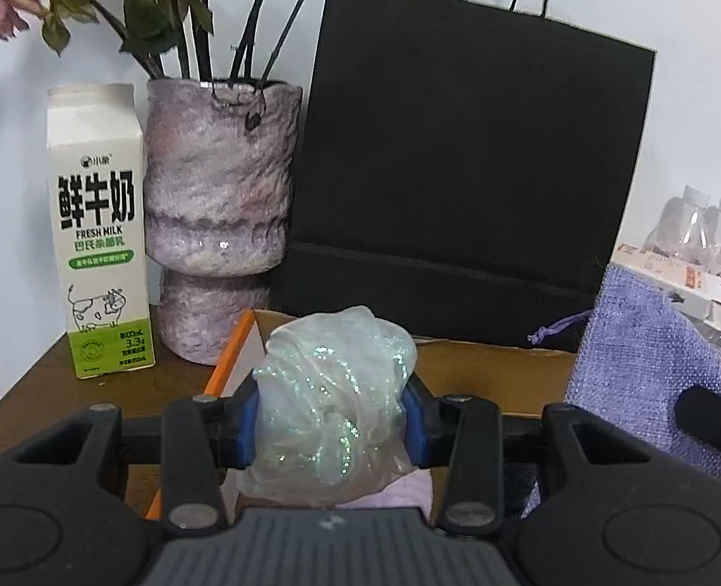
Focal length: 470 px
Query: Please give distance of the surface at (317, 482) from the black paper bag seen at (469, 156). Tell me briefly.
Result: Around 266 mm, point to point.
Query: Say the depth of the cardboard box seen at (488, 365). Answer in a sentence.
Result: It's about 375 mm away.
Query: Now find how far the cardboard box seen at (488, 365) is from the milk carton seen at (99, 232). Tell me briefly.
Result: Around 320 mm.
Query: For my depth test, please say which of the black paper bag seen at (469, 156) and the surface at (36, 35) is the farther object. Answer in a sentence.
Result: My answer is the surface at (36, 35).
Query: What's the distance from my viewpoint to the milk carton seen at (99, 232)? Tell me briefly.
Result: Looks like 305 mm.
Query: How far off is the surface at (699, 64) from whoever took this picture? Answer in a sentence.
Result: Its depth is about 366 mm.
Query: Can you tell how far the surface at (468, 130) is from the camera? Answer in a sentence.
Result: That's 314 mm.
Query: What distance separates the surface at (699, 64) from the surface at (22, 463)? Tell me briefly.
Result: Roughly 592 mm in a straight line.
